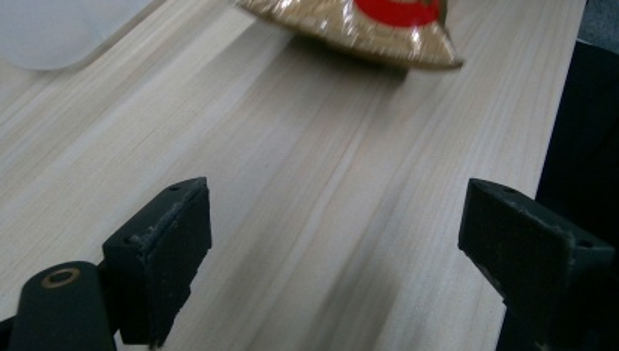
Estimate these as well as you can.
From the viewpoint of this photo, the spot at pixel x=357, y=42 is 5.2 inches away.
The z-distance from the camera to the spot at pixel x=215, y=140 is 5.8 inches.
From the camera's viewpoint, the farther of the spot at pixel x=302, y=50 and the spot at pixel x=152, y=123 is the spot at pixel x=302, y=50.
The spot at pixel x=388, y=275 lies at roughly 5.1 inches from the camera.
The spot at pixel x=451, y=263 lies at roughly 5.3 inches from the camera.
Measured from the camera, the spot at pixel x=293, y=212 is 5.4 inches away.
Measured point to point, the spot at pixel x=388, y=275 and the spot at pixel x=152, y=123 are 4.8 inches apart.
